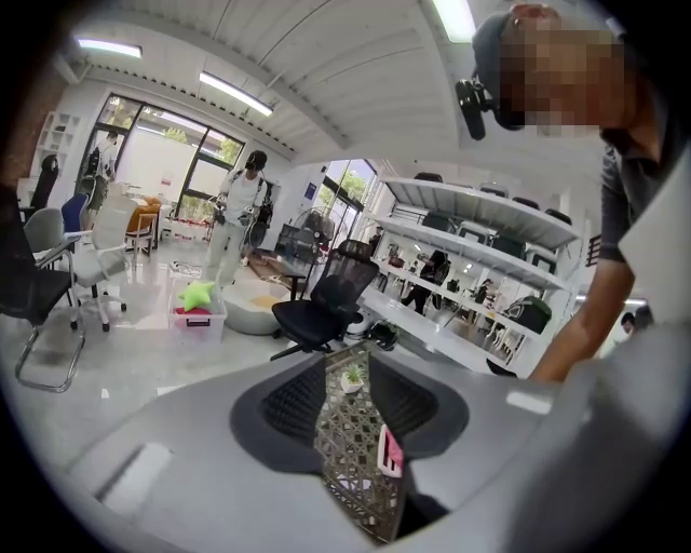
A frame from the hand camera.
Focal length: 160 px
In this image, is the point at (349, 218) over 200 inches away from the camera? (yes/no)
Yes

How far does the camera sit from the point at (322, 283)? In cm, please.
150 centimetres

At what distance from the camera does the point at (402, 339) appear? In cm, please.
184 centimetres

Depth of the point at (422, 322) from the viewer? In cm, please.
154 centimetres

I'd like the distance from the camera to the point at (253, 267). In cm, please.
288 centimetres

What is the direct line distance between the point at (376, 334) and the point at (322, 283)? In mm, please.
754 millimetres

